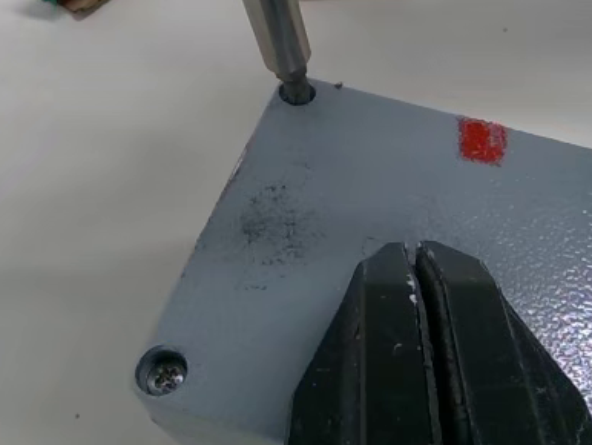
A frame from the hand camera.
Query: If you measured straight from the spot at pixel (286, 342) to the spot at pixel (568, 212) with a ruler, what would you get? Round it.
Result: 0.06 m
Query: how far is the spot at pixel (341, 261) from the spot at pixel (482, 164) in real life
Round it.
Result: 0.03 m
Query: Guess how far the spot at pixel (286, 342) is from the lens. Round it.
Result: 0.09 m
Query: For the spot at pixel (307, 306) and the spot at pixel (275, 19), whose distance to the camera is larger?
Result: The spot at pixel (275, 19)
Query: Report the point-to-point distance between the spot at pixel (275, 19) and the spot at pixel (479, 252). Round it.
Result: 0.06 m
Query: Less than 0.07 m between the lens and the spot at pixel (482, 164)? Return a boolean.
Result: False
